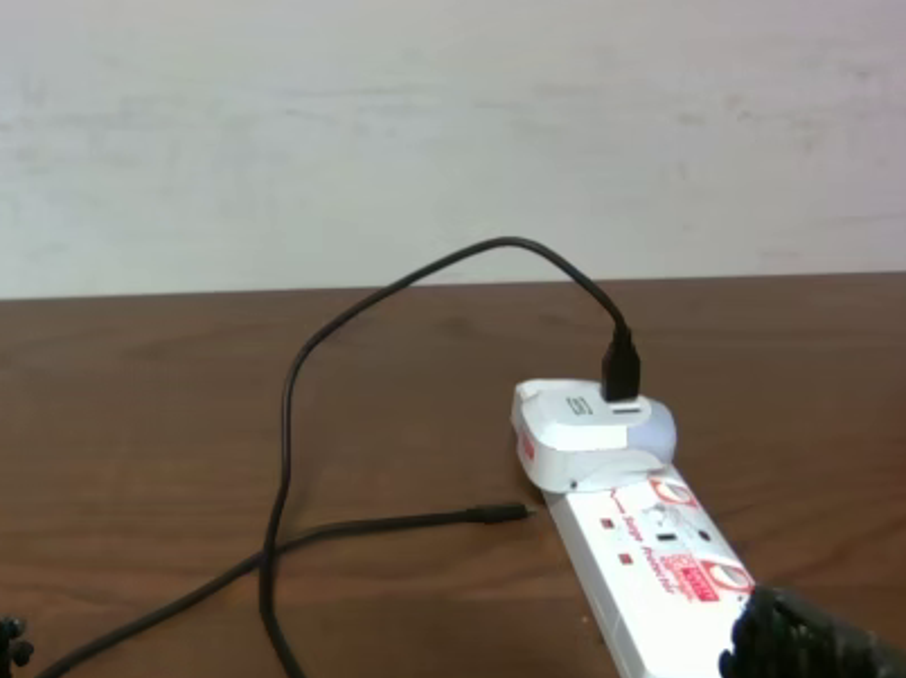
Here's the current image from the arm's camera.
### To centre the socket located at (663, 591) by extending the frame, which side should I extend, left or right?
right

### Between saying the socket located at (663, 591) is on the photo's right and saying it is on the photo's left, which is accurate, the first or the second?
the first

